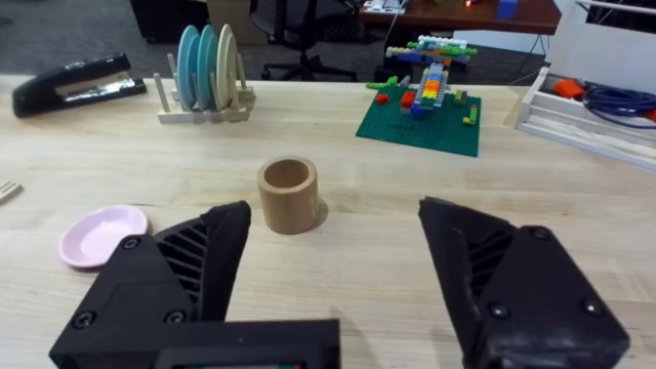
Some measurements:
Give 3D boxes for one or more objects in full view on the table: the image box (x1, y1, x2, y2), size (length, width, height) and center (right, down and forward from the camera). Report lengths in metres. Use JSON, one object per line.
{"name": "wooden cup", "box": [257, 156, 319, 235], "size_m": [0.057, 0.054, 0.058], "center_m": [-0.038, 0.013, 0.379]}

